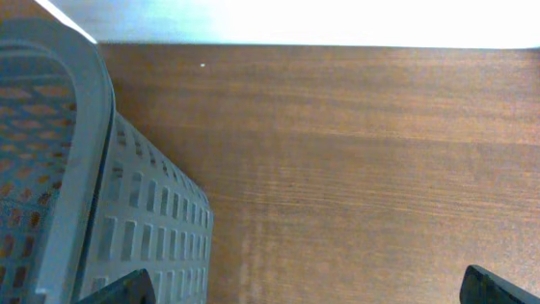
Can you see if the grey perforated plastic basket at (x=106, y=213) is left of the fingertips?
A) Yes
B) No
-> A
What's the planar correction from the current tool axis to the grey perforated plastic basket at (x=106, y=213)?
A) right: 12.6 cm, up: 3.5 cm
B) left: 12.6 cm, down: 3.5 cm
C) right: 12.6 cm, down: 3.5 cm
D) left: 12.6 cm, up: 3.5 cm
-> B
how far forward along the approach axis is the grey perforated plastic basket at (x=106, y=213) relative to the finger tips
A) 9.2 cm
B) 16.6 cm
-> A
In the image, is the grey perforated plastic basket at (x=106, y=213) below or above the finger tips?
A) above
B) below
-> A
